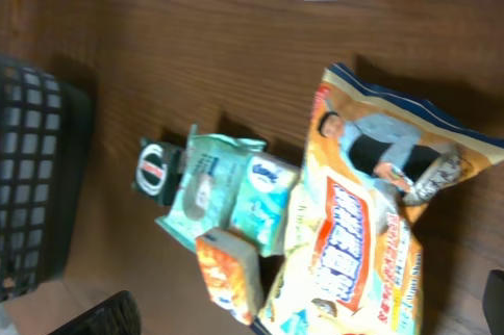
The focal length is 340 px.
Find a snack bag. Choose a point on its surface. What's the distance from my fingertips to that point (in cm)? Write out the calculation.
Where the fingertips would meet: pixel (300, 309), depth ≈ 9.5 cm
Snack bag: pixel (219, 154), depth ≈ 29.9 cm
Ahead = object depth - fingertip depth = 29.9 - 9.5 = 20.4 cm
Right of the fingertips ≈ -7.2 cm
Down from the fingertips ≈ -6.2 cm
Straight-line distance = sqrt(ahead^2 + right^2 + down^2) = sqrt(20.4^2 + (-7.2)^2 + (-6.2)^2) = 22.5 cm
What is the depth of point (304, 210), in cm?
23.6
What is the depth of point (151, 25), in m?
0.415
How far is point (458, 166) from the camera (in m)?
0.155
